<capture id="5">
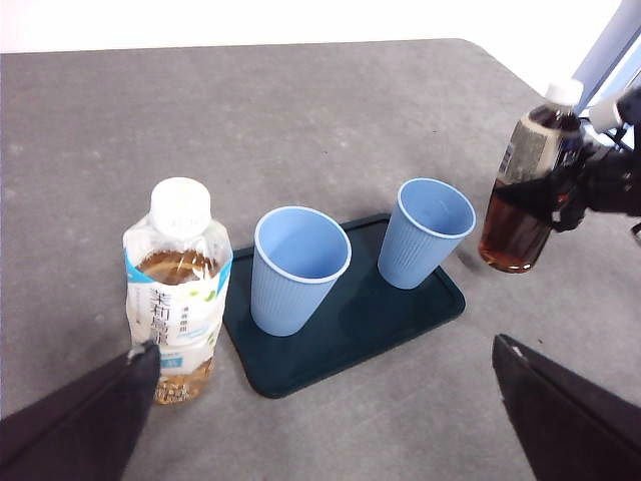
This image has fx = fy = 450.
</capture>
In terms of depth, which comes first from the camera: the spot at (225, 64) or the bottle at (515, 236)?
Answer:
the bottle at (515, 236)
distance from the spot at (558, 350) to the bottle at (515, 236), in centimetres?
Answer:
approximately 14.7 cm
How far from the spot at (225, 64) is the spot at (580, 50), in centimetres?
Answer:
approximately 140.1 cm
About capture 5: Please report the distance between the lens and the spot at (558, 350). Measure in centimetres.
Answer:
approximately 53.7 cm
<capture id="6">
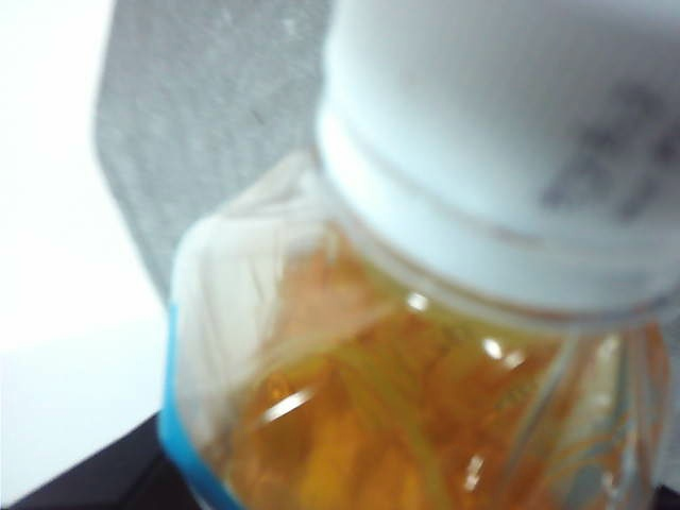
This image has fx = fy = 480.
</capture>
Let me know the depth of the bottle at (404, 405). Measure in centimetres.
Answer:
approximately 15.8 cm
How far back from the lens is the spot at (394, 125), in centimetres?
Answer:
approximately 29.1 cm
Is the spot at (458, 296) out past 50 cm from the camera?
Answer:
no
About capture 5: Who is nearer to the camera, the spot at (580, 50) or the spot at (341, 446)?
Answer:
the spot at (341, 446)
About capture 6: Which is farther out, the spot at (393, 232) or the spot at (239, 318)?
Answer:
the spot at (393, 232)
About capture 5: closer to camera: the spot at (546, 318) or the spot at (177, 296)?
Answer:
the spot at (177, 296)
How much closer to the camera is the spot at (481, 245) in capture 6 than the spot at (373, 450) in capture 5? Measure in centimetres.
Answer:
13.5 cm
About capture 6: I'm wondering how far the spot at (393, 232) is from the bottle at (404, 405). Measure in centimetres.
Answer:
approximately 13.9 cm
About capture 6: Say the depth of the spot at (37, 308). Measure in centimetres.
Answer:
approximately 71.5 cm
